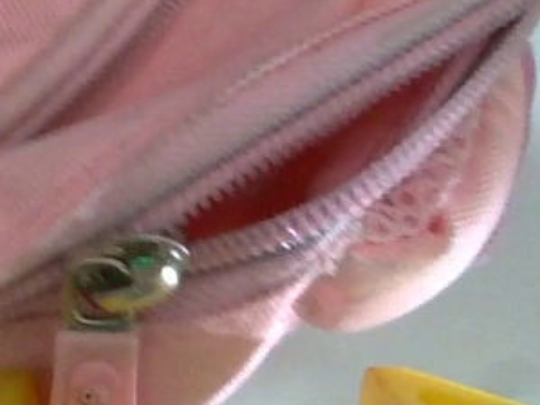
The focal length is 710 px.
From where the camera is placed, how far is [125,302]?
8.3 cm

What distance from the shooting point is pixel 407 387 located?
0.087 m

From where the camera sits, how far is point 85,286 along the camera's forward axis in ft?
0.269

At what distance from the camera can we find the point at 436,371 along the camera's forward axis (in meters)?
0.214
